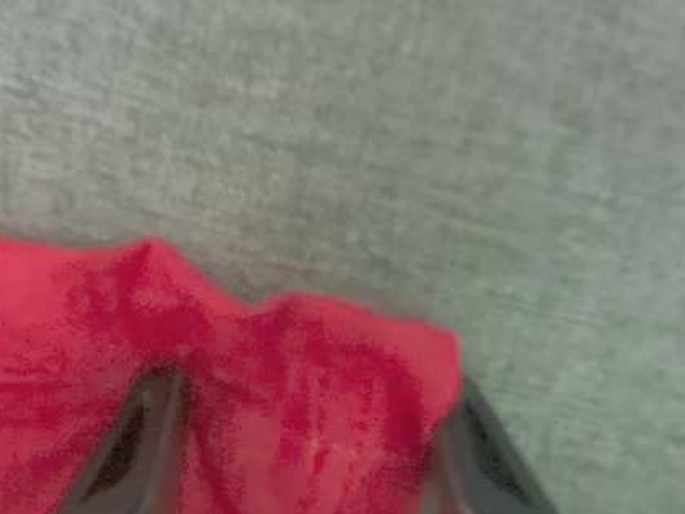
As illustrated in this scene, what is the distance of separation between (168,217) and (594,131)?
0.051 m

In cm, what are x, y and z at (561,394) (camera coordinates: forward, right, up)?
(9.6, 2.6, -1.7)

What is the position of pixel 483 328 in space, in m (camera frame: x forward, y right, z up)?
(0.095, 0.016, -0.009)

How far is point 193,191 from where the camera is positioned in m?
0.089

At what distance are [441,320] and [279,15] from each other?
0.039 m

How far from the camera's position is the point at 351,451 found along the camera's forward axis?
9.2 cm

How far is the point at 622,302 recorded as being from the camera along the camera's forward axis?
98mm

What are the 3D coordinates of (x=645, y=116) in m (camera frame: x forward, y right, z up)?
(0.099, 0.036, 0.016)

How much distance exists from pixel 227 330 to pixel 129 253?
0.045 ft

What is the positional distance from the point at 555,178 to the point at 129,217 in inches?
1.94

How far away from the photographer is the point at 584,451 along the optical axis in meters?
0.097

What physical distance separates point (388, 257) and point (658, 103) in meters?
0.038

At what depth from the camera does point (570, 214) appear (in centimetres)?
9.7

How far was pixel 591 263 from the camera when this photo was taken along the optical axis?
97mm

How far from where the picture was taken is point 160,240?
0.088 m

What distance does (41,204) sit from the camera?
8.6 centimetres

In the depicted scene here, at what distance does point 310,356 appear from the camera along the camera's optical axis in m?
0.090
